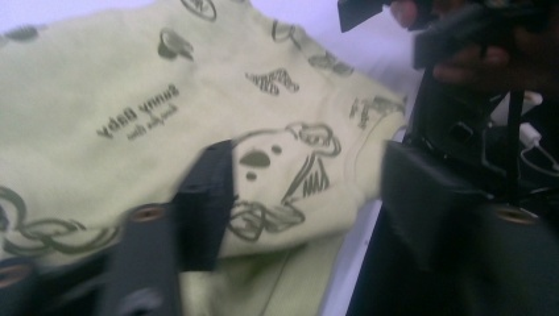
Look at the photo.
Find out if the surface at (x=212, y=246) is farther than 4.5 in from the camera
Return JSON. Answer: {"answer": false}
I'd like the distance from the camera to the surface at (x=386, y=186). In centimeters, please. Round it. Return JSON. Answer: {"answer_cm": 11}
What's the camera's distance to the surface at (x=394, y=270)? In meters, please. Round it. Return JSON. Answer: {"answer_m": 0.16}
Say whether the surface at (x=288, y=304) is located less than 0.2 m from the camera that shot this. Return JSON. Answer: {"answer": true}
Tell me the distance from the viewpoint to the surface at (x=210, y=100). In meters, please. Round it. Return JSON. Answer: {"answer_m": 0.19}
